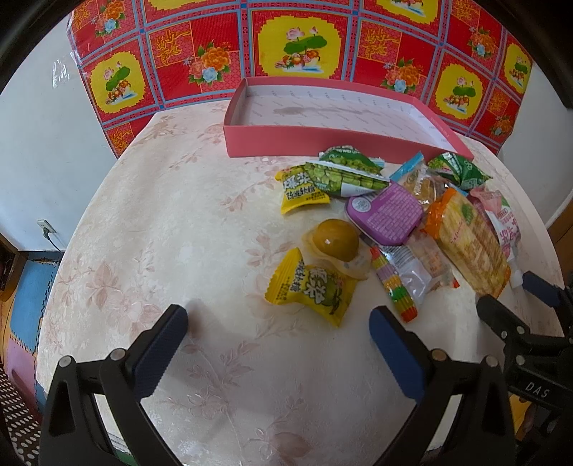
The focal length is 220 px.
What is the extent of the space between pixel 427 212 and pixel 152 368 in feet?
0.581

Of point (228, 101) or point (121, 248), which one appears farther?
point (228, 101)

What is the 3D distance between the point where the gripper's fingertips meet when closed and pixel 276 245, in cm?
3.5

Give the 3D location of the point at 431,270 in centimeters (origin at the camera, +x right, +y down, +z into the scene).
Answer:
(8.7, 1.5, 10.2)

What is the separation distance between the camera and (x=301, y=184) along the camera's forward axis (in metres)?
0.141

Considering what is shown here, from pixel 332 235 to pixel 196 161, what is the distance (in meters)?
0.144

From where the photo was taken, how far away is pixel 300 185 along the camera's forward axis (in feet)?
0.463

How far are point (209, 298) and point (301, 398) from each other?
2.88 inches

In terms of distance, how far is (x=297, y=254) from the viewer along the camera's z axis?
11.3cm

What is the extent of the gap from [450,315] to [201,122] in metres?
0.315

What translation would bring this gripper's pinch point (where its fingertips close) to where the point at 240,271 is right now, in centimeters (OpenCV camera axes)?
(-2.1, -1.9, -0.4)

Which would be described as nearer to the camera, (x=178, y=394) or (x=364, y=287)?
(x=178, y=394)

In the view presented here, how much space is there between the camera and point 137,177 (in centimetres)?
17.5

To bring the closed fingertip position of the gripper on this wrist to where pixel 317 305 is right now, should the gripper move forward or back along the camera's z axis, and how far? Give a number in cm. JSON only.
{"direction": "back", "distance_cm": 3.1}

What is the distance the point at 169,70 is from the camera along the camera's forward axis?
219 mm

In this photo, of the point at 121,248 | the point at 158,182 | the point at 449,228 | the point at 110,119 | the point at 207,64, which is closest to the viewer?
the point at 449,228

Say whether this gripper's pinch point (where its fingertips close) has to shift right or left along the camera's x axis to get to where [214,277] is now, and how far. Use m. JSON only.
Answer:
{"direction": "left", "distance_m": 0.037}

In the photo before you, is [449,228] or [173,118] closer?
[449,228]

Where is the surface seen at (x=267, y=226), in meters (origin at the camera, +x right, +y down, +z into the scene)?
(-0.006, -0.012, 0.143)

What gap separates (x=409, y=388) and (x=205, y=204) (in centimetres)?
16.4

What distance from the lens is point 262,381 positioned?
9.3 centimetres

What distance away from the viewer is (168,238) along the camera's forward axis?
0.138m

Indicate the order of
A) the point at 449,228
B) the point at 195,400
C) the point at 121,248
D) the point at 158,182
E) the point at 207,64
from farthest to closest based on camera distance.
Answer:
the point at 207,64, the point at 158,182, the point at 121,248, the point at 449,228, the point at 195,400

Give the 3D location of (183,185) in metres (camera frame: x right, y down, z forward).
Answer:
(-0.079, -0.049, 0.167)

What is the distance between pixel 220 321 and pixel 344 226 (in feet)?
0.291

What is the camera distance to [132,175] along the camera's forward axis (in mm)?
177

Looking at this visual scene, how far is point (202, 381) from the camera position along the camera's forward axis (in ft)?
0.301
